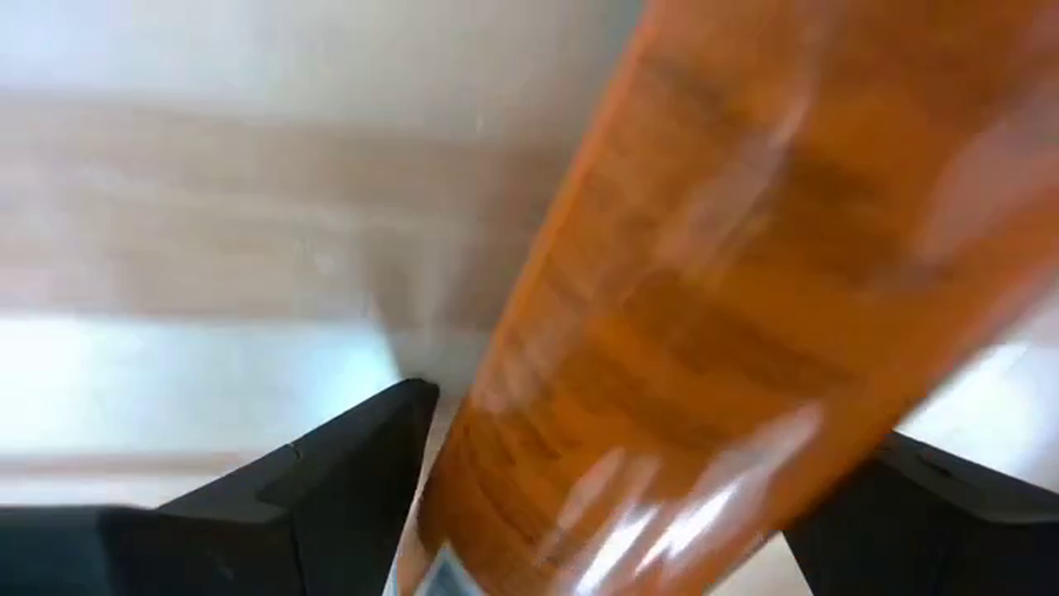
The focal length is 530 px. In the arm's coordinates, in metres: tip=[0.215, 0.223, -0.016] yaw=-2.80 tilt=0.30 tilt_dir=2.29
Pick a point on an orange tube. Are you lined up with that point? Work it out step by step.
Orange tube: pixel (695, 331)
Where the gripper would land: (581, 384)
Gap right in the image ≈ 0.005 m
Gap up in the image ≈ 0.038 m
Image right, in the arm's axes = (cos(yaw), sin(yaw)) = (cos(-2.80), sin(-2.80)) = (-0.942, -0.335)
Image up, in the arm's axes = (-sin(yaw), cos(yaw)) = (0.335, -0.942)
Move = gap right * image right + gap up * image up = 0.005 * (-0.942, -0.335) + 0.038 * (0.335, -0.942) = (0.008, -0.037) m
New position = tip + move = (0.215, 0.223) + (0.008, -0.037) = (0.223, 0.186) m
Length of the move = sqrt(0.008^2 + (-0.037)^2) = 0.038 m
Lined up (within 0.02 m)? 0.038 >= 0.02, so no
